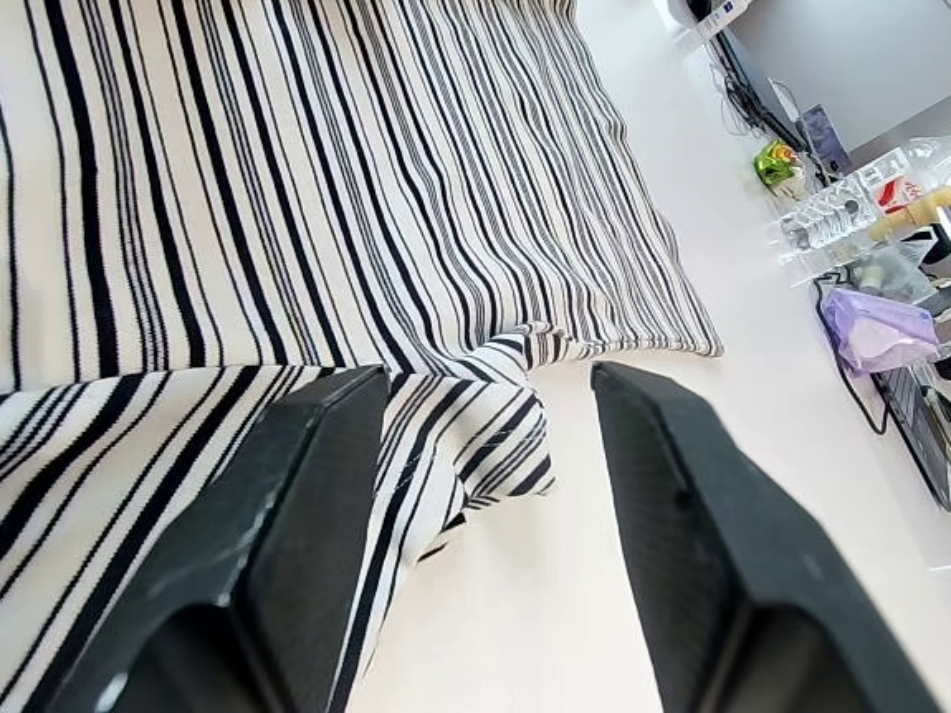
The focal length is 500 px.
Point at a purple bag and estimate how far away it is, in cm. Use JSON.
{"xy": [884, 333], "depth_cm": 59.4}
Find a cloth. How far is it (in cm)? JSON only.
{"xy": [354, 157], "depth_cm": 18.7}
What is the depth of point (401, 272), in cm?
17.8
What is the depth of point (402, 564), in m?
0.130
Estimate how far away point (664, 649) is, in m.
0.069
